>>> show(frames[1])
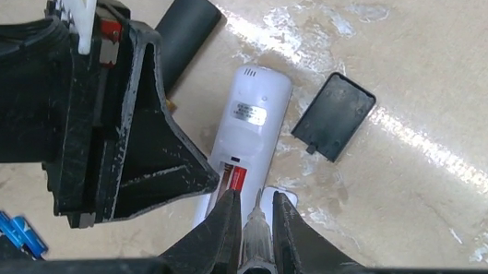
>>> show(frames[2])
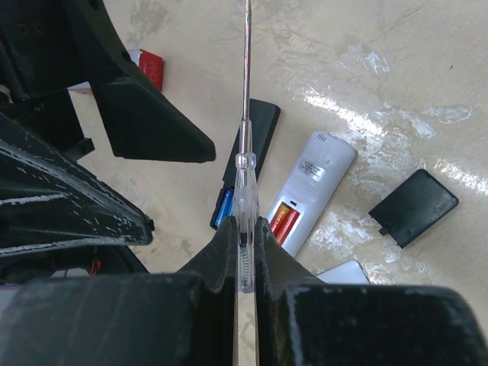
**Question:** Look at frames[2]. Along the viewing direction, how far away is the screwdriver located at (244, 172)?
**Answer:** About 13.9 cm from the camera.

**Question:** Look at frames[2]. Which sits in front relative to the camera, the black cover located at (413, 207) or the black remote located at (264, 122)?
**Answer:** I'd say the black cover.

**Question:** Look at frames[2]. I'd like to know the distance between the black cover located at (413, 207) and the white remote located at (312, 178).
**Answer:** Roughly 8.3 cm in a straight line.

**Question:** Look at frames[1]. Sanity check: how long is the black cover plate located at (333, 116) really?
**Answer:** Maybe 6.0 cm.

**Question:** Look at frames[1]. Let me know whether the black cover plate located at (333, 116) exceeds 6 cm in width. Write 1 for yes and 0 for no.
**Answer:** 0

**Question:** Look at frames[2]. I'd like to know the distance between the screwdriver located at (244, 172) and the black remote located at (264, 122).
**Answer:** Best guess: 17.9 cm.

